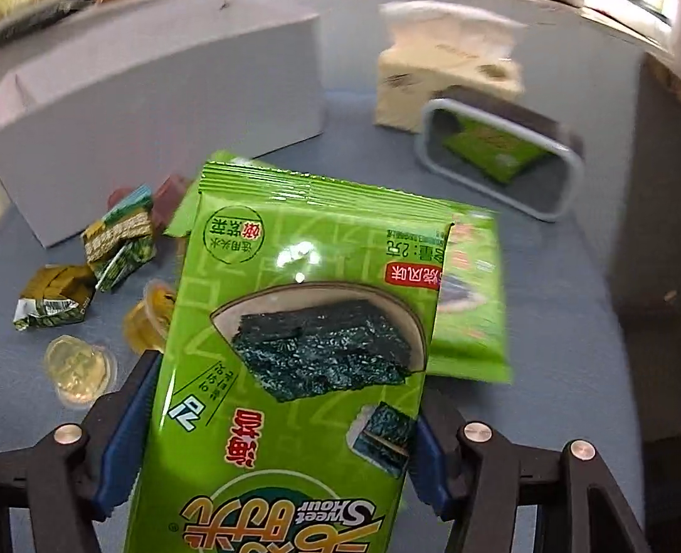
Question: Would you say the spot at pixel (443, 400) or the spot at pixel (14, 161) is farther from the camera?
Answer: I'd go with the spot at pixel (14, 161).

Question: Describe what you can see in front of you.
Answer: A gripper holds a shiny green snack packet above a blue-grey table with small wrapped snacks, jelly cups, a white box, a tissue pack and a white-rimmed container.

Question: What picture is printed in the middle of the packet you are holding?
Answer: It shows dark green sheets of seaweed on a light-coloured dish.

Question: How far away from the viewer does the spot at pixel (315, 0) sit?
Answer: Estimated at 41.1 cm.

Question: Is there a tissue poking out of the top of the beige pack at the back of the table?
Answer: Yes, a white tissue is sticking out of the top of it.

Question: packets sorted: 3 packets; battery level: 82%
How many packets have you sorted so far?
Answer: I have sorted 3 packets so far.

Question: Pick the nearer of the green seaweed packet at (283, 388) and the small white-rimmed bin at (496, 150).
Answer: The green seaweed packet is nearer the lens.

